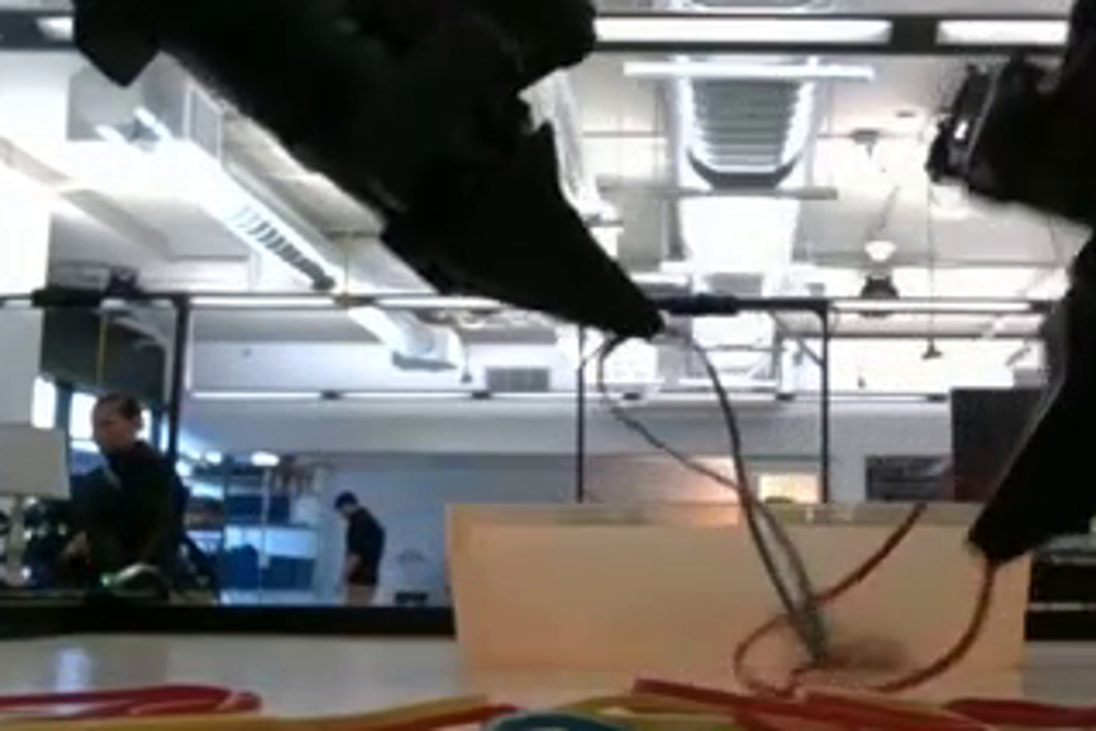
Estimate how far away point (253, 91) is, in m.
0.378
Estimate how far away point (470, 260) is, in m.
0.377
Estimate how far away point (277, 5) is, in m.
0.369
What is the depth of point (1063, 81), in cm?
28.6
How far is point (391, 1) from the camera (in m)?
0.378
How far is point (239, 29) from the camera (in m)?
0.369
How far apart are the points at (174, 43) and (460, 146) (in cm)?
11.6
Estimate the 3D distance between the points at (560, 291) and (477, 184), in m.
0.046
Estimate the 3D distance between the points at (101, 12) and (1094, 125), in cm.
31.8
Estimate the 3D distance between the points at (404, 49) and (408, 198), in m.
0.040
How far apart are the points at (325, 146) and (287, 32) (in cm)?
3.7
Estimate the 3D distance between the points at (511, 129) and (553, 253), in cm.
4.4
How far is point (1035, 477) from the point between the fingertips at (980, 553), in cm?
2.9
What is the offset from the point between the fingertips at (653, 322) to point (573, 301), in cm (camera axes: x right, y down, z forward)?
-2.7, -0.5, -1.5
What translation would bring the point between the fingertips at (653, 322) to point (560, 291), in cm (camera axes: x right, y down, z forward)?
-3.1, -0.9, -1.7
